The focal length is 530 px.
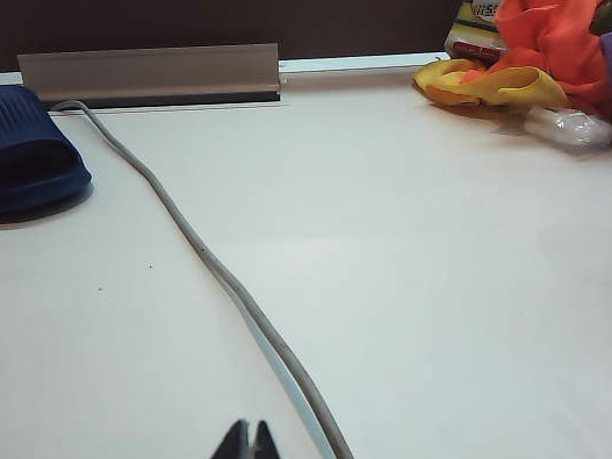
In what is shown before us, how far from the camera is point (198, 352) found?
0.311 meters

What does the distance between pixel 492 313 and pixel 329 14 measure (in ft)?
1.876

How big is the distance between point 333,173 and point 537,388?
283 mm

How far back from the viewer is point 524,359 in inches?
11.79

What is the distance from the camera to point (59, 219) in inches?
17.76

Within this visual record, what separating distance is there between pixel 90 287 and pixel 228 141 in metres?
0.270

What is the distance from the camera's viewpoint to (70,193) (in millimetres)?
471

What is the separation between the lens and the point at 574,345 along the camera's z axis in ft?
1.012

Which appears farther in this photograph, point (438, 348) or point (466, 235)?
point (466, 235)

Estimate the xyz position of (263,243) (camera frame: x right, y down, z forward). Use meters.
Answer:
(-0.033, 0.011, 0.409)

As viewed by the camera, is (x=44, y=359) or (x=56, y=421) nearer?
(x=56, y=421)

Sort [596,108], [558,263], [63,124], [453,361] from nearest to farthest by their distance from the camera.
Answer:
[453,361] < [558,263] < [596,108] < [63,124]

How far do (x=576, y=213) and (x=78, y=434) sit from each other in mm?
390

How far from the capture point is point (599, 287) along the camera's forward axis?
35.2 cm

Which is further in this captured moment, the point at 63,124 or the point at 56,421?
the point at 63,124

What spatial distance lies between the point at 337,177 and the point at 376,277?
159mm

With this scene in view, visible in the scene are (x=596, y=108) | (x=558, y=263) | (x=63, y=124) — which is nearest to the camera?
(x=558, y=263)

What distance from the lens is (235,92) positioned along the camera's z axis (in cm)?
74.2

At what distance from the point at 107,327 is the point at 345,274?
16.0 centimetres

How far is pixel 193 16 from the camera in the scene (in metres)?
0.758

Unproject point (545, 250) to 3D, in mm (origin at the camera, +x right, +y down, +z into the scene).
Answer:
(175, 15, 390)

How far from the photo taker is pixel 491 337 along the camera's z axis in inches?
12.39

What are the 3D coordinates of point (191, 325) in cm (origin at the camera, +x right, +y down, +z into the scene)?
(-7.2, 6.0, 33.1)
